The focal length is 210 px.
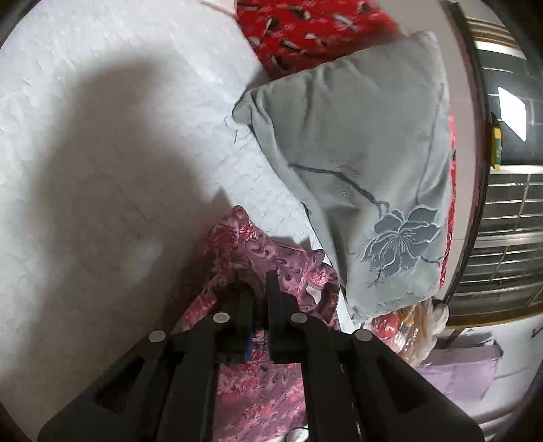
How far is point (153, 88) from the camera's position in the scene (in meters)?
0.122

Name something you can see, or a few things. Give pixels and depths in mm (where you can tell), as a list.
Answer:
- red patterned cloth [305,30]
- white bedsheet [101,169]: 98 mm
- embroidered flower [399,239]: 290 mm
- barred window [509,238]

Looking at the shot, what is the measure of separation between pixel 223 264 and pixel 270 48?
32.1cm

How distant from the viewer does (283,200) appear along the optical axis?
254 mm

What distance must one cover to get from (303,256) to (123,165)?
20.5 centimetres

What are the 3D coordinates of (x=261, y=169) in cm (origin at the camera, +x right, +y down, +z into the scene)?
(-0.2, -5.7, 22.2)

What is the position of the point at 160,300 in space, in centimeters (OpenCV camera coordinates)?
(-7.2, 5.4, 12.7)

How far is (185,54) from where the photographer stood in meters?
0.141

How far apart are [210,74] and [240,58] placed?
7.3 centimetres

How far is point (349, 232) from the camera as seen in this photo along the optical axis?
0.938 ft

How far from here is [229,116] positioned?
187mm

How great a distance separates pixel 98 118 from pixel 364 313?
0.639 m

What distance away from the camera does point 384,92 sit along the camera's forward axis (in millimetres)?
159

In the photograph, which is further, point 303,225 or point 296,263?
point 303,225

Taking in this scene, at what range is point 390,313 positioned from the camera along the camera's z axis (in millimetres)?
787

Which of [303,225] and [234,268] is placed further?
[303,225]

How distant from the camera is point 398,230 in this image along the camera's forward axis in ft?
0.916

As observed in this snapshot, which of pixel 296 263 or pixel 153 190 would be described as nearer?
pixel 153 190
